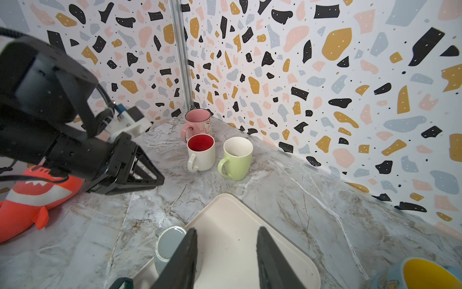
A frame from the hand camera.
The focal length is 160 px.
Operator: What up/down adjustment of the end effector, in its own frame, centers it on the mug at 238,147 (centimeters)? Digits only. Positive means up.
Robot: -13.6
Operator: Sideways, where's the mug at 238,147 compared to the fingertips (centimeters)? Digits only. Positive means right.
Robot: 2.8
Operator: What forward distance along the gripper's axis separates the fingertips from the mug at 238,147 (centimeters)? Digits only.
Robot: 36.5
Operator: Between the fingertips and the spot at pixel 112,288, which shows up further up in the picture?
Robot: the fingertips
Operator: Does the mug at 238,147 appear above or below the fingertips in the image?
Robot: above
